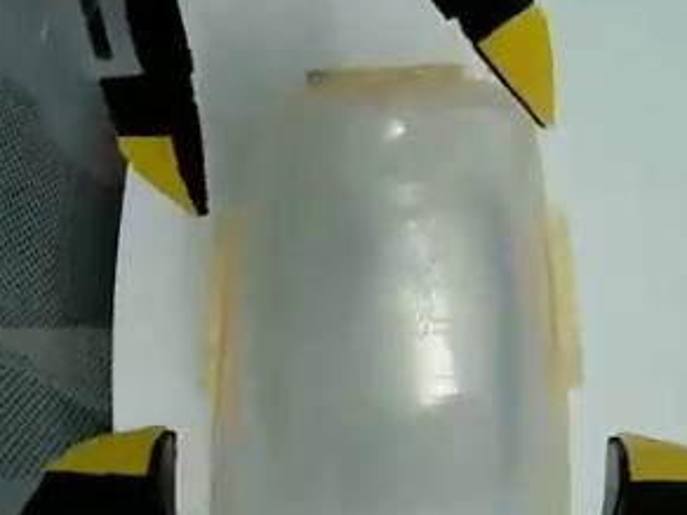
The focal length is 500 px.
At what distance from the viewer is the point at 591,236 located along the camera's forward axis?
217 millimetres

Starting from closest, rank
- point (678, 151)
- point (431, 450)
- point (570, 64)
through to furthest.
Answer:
point (431, 450) → point (678, 151) → point (570, 64)

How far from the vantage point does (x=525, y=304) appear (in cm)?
21.1

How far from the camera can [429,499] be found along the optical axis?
19.1cm

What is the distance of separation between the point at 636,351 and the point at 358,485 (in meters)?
0.14

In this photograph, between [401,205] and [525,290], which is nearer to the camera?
[525,290]

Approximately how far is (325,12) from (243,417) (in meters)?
0.24

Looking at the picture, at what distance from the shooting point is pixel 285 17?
0.29 meters

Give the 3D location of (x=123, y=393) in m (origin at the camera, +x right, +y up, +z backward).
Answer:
(-0.111, -0.071, -0.227)

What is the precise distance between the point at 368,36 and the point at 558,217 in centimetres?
15.6

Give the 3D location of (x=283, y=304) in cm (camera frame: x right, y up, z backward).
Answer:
(-2.8, -2.2, -22.9)

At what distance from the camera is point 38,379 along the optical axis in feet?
0.72

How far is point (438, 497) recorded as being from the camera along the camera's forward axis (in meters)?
0.19

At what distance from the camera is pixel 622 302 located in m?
0.20

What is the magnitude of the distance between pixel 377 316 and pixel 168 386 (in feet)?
0.35

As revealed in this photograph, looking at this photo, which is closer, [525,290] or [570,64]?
[525,290]

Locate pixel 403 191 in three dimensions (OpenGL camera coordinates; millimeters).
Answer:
(29, 32, -236)

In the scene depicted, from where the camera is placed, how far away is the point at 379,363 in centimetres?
21.3

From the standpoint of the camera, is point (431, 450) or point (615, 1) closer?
point (431, 450)

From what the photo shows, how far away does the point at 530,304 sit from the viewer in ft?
0.69

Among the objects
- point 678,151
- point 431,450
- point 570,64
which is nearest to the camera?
point 431,450

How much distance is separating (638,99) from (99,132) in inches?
13.28

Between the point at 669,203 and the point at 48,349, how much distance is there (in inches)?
13.17
